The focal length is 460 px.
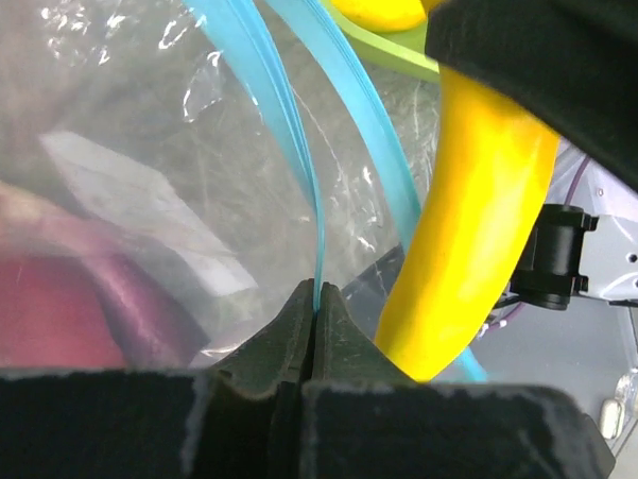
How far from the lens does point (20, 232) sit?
0.275m

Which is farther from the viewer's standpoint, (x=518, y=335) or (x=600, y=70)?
(x=518, y=335)

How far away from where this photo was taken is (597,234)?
0.336 meters

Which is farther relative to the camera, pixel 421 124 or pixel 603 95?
pixel 421 124

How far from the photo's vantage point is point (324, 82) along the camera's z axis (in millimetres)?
384

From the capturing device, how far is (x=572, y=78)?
0.295 feet

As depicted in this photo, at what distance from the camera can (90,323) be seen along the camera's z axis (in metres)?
0.282

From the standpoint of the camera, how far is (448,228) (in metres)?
0.134

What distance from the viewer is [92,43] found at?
0.298 metres

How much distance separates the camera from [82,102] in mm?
297

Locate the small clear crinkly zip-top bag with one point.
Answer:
(93, 119)

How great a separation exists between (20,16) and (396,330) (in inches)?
11.24

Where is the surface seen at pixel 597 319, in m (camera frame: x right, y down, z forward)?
(0.417, 0.119, 0.663)

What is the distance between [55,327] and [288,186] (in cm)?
18.7

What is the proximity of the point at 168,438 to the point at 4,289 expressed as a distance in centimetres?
29.1

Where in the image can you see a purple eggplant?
(72, 310)

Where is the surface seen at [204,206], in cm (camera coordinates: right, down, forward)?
(-8.4, -2.4, 34.3)

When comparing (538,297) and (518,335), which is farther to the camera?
(518,335)

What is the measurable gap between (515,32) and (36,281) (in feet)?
0.921
